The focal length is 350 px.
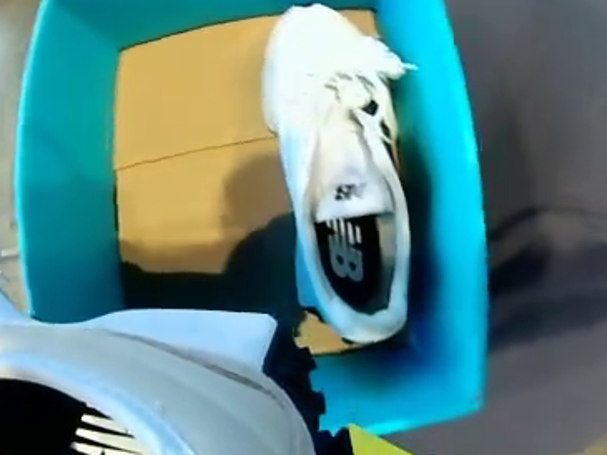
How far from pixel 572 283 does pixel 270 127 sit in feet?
1.236

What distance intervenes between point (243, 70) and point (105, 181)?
0.172m

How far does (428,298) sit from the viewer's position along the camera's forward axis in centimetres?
27.3

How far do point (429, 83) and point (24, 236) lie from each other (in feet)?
0.977

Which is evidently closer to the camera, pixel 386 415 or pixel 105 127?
pixel 386 415

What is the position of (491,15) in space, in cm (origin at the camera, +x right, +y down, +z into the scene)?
(21.9, -27.4, 33.0)

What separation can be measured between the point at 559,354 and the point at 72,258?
1.710 ft

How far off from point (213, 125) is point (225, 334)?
258 mm

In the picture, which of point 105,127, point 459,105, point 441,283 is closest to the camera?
point 459,105

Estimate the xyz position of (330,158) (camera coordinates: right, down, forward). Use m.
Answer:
(0.017, -0.046, 0.228)

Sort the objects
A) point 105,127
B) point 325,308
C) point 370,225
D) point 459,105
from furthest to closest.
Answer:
point 105,127
point 370,225
point 325,308
point 459,105

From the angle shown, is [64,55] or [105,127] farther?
[105,127]

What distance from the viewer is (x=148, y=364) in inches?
3.05

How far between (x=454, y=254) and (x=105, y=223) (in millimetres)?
303

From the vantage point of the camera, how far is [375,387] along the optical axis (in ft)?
0.772

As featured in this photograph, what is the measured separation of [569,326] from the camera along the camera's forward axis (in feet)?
1.060

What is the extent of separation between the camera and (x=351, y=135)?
0.231 m

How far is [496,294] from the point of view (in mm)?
324

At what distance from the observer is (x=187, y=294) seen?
319 mm

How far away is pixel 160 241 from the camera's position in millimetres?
320

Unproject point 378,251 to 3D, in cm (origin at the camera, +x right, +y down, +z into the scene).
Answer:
(6.0, 1.9, 27.8)

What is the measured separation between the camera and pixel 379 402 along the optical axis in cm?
21.1

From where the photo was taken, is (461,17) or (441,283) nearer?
(441,283)
